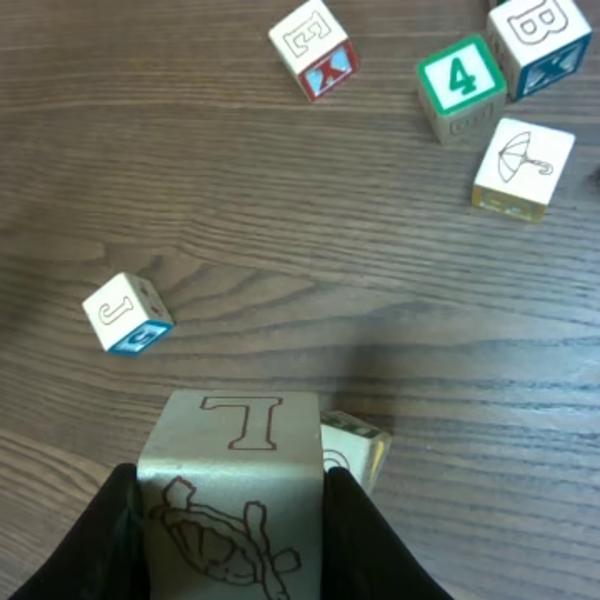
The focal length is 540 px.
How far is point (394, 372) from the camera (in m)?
0.25
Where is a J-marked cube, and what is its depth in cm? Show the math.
Position in the image: (229, 464)
Edge pixels: (142, 495), (320, 495)
Span in the image = 320 - 142 = 178 px
Real span: about 2.7 cm
Distance = focal length * real span / span in the image = 540 * 2.7 / 178 = 8.2 cm
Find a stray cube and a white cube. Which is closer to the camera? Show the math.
Stray cube: pixel (125, 309), depth: about 27.3 cm
White cube: pixel (529, 150), depth: about 21.6 cm
Comparison: 21.6 < 27.3
Closer: white cube
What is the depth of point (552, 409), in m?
0.23
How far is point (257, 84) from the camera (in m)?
0.30
